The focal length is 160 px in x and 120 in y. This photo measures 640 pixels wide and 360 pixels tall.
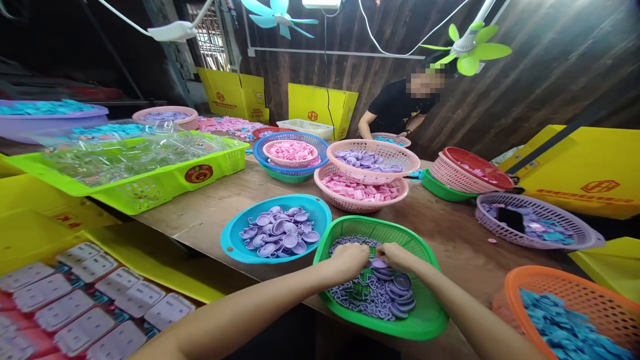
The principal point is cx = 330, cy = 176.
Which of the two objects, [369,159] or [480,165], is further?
[480,165]

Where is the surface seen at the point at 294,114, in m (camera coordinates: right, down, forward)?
(-0.453, -1.036, 1.989)

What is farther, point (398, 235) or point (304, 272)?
point (398, 235)

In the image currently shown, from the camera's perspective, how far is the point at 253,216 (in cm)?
47.2

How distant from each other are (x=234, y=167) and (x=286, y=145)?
286mm

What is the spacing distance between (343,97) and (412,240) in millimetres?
1707

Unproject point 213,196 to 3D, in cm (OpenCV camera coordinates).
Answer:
(-44.6, 10.0, 60.3)

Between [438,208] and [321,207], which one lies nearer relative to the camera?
[321,207]

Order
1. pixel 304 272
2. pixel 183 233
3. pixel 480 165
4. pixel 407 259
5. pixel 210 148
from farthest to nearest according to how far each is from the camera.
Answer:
1. pixel 480 165
2. pixel 210 148
3. pixel 183 233
4. pixel 407 259
5. pixel 304 272

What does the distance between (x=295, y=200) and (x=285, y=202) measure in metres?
0.036

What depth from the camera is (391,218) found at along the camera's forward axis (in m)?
0.612

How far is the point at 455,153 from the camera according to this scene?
2.798ft

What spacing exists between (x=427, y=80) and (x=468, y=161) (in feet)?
1.894

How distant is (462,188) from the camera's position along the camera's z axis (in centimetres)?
68.4

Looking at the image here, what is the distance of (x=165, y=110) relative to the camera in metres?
1.110

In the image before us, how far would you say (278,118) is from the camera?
8.773ft

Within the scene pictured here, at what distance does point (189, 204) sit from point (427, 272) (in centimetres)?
73.2

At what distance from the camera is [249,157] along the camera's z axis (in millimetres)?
886

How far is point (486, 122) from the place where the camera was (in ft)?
5.237

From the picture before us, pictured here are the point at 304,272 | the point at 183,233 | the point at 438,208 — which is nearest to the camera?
the point at 304,272

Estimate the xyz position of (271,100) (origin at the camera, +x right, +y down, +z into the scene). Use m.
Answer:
(-0.943, -1.625, 2.527)

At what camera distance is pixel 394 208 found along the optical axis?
66.6 centimetres

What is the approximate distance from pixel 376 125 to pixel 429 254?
4.063 ft
